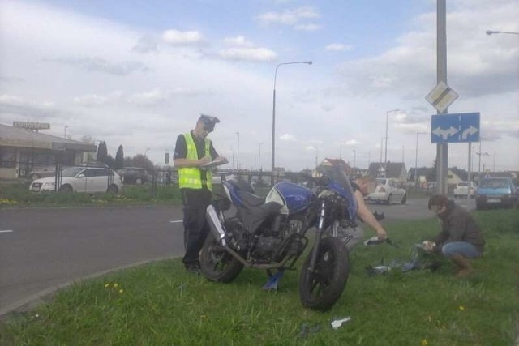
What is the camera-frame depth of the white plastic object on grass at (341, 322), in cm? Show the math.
Edge pixels: (331, 326), (350, 316)
Actual size across the line of sight ≈ 15.9 cm
Size in the image = √((350 − 331)² + (326 − 316)²) = 21 px
Focal length ≈ 660 px
Depth = focal length × actual size ÷ size in the image = 660 × 15.9 ÷ 21 = 499.7 cm
